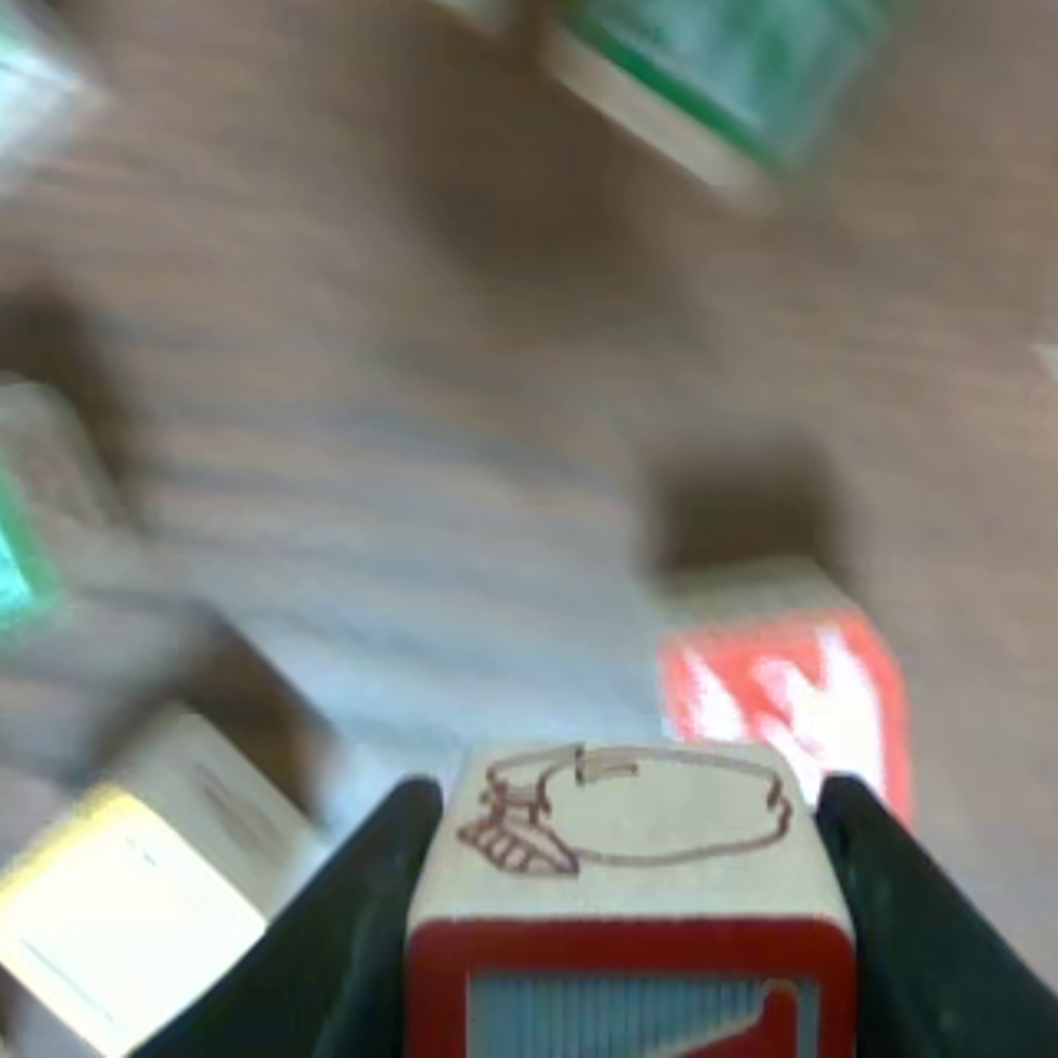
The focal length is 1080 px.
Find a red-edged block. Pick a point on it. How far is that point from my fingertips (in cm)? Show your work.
Where the fingertips would meet: pixel (599, 842), depth: about 9.5 cm
Red-edged block: pixel (626, 907), depth: about 6.7 cm
Forward = object depth - fingertip depth = 6.7 - 9.5 = -2.8 cm
Right of the fingertips: about 0.2 cm
Down from the fingertips: about -0.6 cm
Total distance = sqrt(forward^2 + right^2 + down^2) = sqrt((-2.8)^2 + 0.2^2 + (-0.6)^2) = 2.9 cm
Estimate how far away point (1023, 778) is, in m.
0.187
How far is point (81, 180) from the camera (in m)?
0.161
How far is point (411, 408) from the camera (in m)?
0.170
